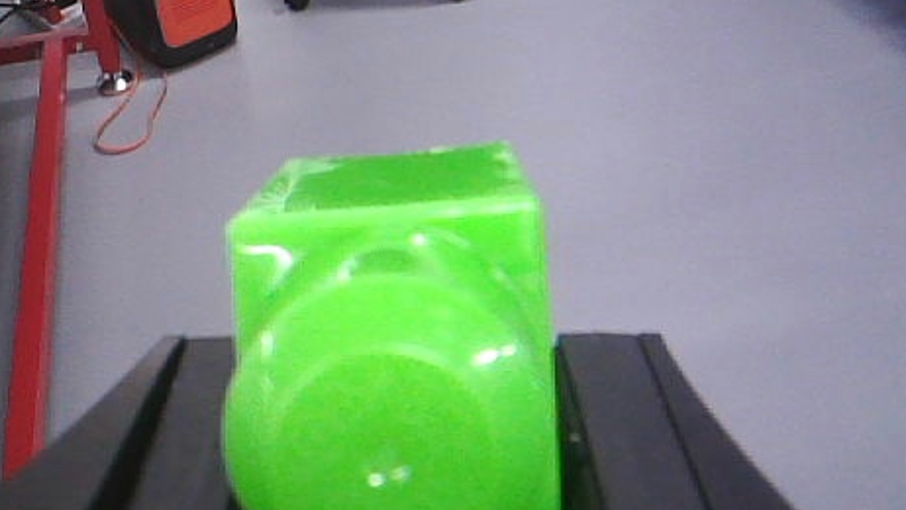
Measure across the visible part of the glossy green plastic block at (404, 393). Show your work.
True size ≈ 3.0 cm
Edges: (225, 403), (556, 385)
Size in pixels = √((556 − 225)² + (403 − 385)²) = 331 px
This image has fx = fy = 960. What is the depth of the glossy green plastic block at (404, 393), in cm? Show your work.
Distance from the camera = focal length × true size ÷ size in pixels = 960 × 3.0 ÷ 331 = 8.7 cm
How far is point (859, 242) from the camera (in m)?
1.638
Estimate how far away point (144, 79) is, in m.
2.106
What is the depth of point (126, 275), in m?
1.652
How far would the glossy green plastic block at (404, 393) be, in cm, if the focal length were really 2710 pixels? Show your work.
Distance from the camera = focal length × true size ÷ size in pixels = 2710 × 3.0 ÷ 331 = 24.6 cm
